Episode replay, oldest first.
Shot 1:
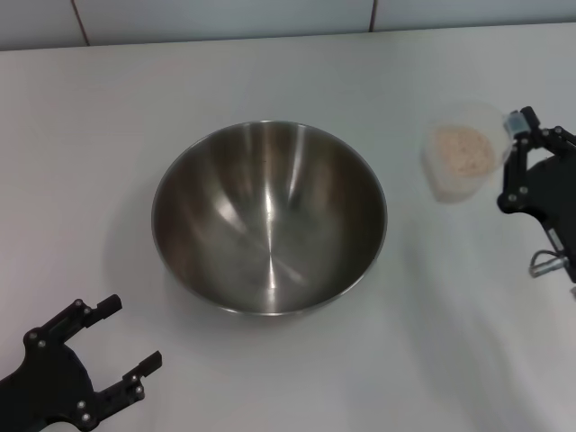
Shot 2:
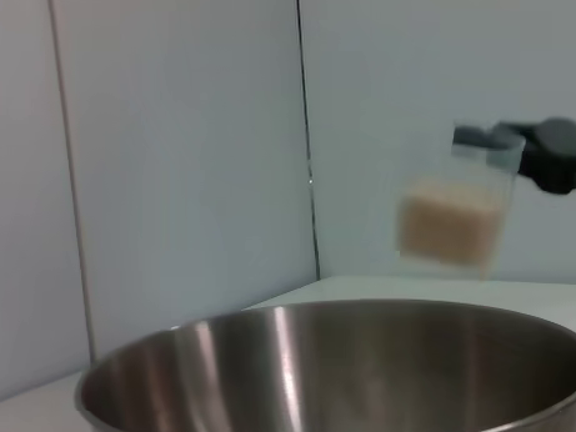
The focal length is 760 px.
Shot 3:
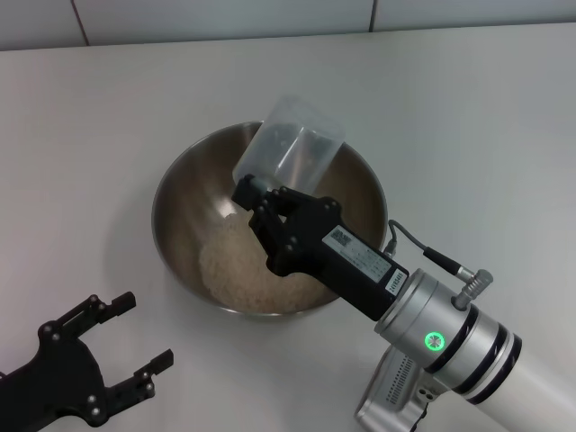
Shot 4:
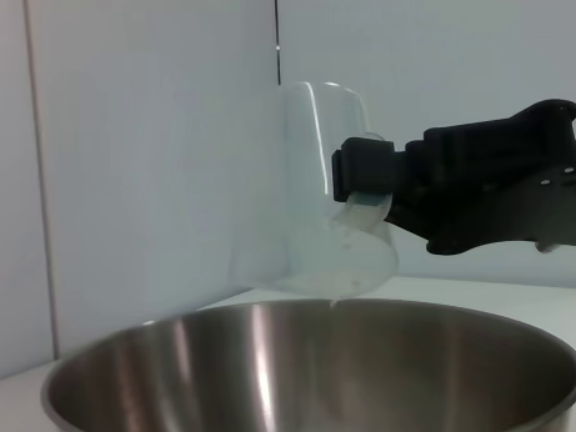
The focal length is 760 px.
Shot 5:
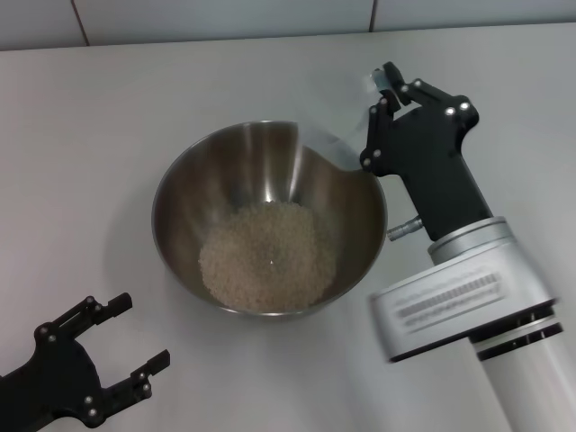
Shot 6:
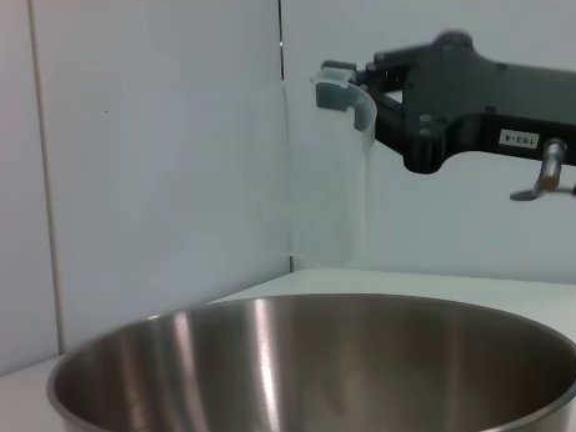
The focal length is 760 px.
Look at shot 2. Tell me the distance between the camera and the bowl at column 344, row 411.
about 429 mm
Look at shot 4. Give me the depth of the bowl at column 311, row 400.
about 421 mm
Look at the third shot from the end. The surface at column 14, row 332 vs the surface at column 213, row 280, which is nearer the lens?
the surface at column 14, row 332
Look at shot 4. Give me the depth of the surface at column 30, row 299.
about 628 mm
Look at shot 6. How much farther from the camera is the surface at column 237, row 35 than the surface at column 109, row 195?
about 161 mm
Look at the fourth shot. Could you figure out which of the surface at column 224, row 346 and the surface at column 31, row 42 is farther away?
the surface at column 31, row 42
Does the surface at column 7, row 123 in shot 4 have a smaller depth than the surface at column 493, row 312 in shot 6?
no
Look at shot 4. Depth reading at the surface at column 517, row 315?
about 726 mm
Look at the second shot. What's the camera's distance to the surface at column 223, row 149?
about 827 mm
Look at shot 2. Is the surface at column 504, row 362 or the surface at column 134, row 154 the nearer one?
the surface at column 504, row 362
